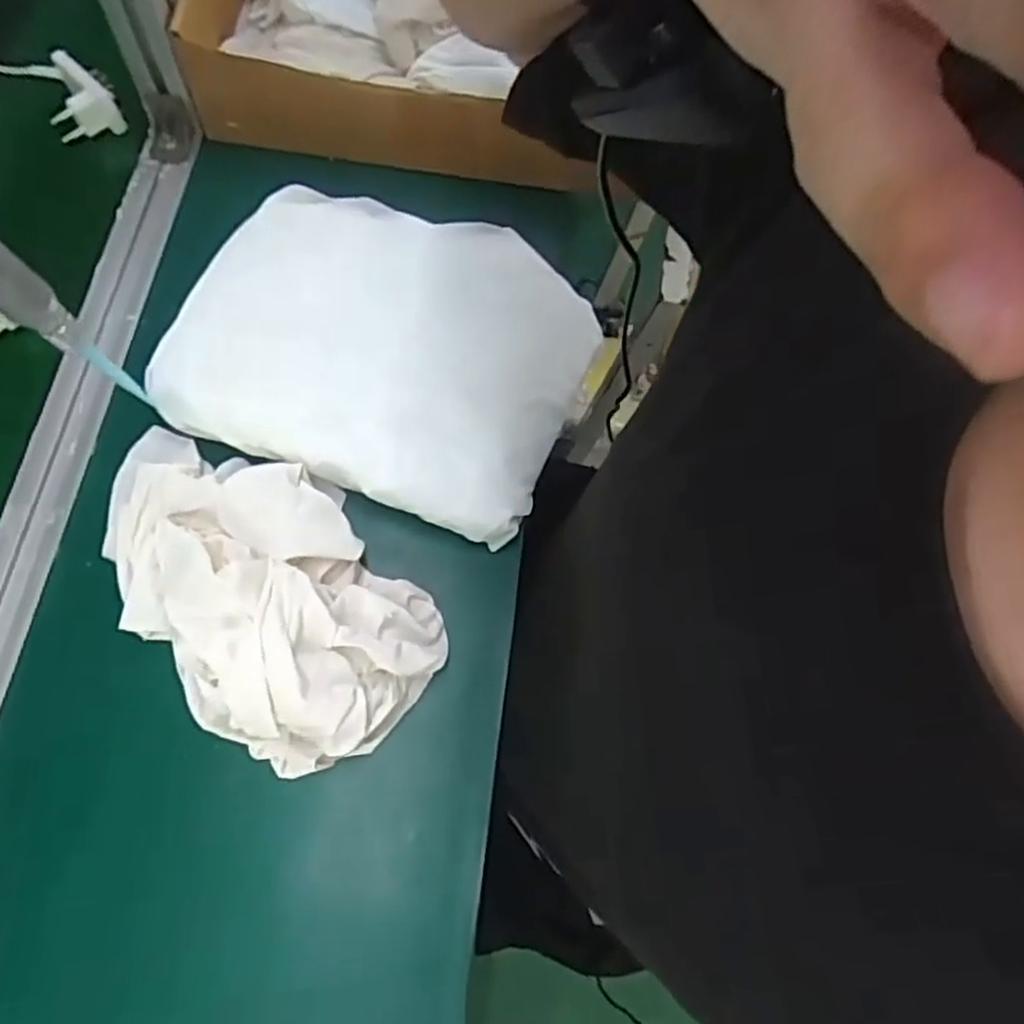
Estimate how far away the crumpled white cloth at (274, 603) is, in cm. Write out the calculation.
Edge pixels: (132, 446), (382, 740)
Actual span ≈ 23.6 cm
Apparent span = √((382 − 132)² + (740 − 446)²) = 386 px
Focal length ≈ 720 px
Depth = focal length × actual span ÷ apparent span = 720 × 23.6 ÷ 386 = 44.0 cm
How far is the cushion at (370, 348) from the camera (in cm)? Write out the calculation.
Edge pixels: (203, 276), (569, 417)
Actual span ≈ 27.8 cm
Apparent span = √((569 − 203)² + (417 − 276)²) = 392 px
Depth = focal length × actual span ÷ apparent span = 720 × 27.8 ÷ 392 = 51.1 cm
